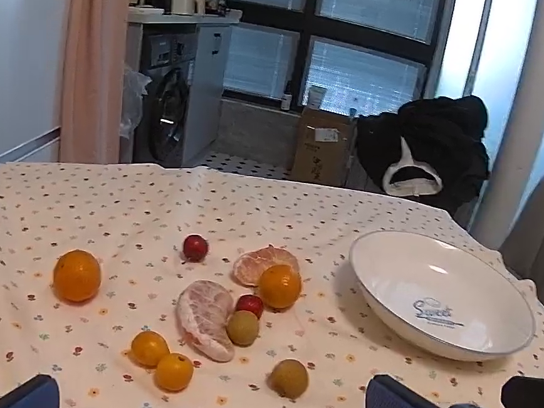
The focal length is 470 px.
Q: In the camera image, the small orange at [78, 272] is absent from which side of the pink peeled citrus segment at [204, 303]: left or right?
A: right
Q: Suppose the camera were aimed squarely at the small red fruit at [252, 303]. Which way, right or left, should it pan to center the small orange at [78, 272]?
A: left
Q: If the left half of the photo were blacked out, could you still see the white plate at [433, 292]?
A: yes
